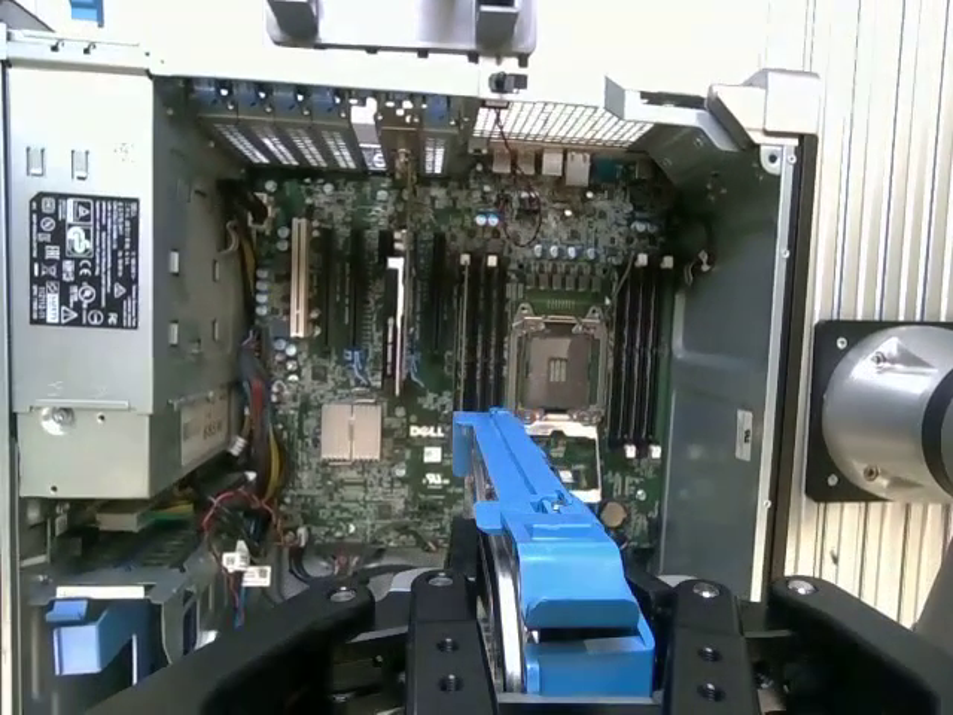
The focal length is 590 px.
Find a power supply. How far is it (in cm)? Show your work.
Position in the image: (82, 283)
Opposite edges: (122, 73), (128, 498)
Apparent span = sqrt((128 - 122)^2 + (498 - 73)^2) = 425 px
Real span: about 21.1 cm
Distance = focal length * real span / apparent span = 590 * 21.1 / 425 = 29.3 cm
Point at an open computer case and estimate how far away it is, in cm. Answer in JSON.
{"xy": [730, 374], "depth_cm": 39.1}
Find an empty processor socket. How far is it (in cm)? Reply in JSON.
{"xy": [554, 362], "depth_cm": 46.5}
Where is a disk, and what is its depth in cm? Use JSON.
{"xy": [554, 559], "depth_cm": 11.4}
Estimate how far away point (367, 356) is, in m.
0.453
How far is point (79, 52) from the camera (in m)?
0.278
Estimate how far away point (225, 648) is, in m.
0.093
